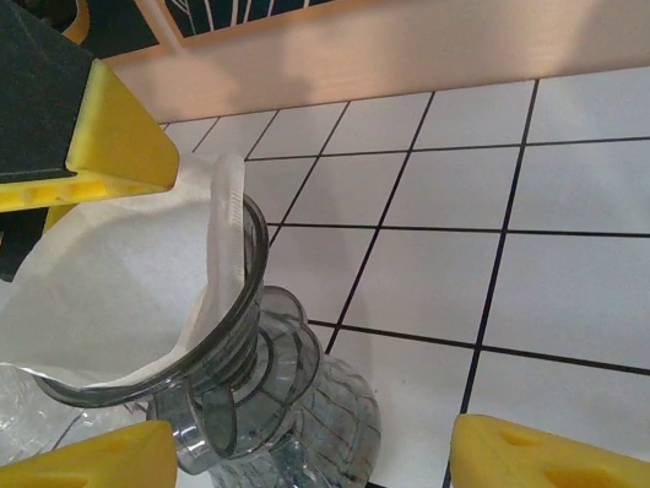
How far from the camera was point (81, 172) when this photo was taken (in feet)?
0.42

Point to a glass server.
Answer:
(319,438)

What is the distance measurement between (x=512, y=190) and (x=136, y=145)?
1.047 feet

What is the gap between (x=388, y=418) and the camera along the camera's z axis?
11.60 inches

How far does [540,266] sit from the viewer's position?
33.3 centimetres

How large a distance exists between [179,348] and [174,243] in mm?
73

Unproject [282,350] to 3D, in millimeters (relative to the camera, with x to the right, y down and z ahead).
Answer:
(-20, 49, 222)

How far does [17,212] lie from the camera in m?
0.22

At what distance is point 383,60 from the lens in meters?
0.53

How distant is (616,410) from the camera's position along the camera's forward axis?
0.842 feet

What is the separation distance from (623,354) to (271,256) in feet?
0.89

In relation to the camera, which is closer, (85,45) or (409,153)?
(409,153)

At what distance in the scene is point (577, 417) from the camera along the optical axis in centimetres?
26.0

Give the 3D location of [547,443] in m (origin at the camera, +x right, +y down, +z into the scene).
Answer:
(0.035, 0.032, 0.077)

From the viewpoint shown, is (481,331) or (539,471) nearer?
(539,471)

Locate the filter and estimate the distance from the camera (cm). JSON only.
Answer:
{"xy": [117, 285], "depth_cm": 20.2}

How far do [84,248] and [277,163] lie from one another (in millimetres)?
346

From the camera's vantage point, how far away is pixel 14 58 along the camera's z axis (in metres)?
0.12

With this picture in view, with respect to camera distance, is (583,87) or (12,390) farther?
(583,87)
